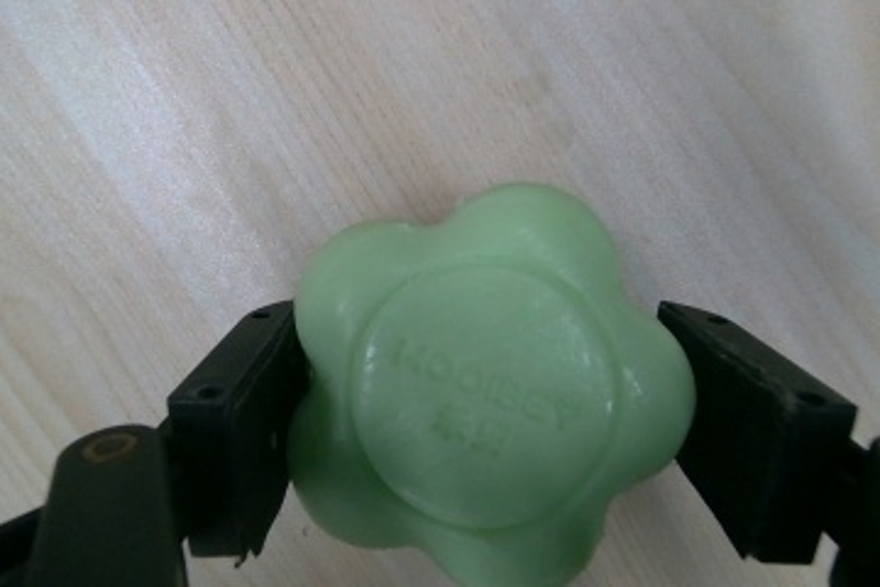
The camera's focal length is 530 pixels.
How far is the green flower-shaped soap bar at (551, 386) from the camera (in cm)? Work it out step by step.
Physical size ≈ 4.9 cm
Edges: (315, 374), (693, 394)
Size in pixels = sqrt((693 - 315)^2 + (394 - 374)^2) = 379 px
Depth = focal length * physical size / size in pixels = 530 * 4.9 / 379 = 6.9 cm
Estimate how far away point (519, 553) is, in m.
0.064
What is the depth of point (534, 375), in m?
0.062
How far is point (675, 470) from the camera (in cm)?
11.6
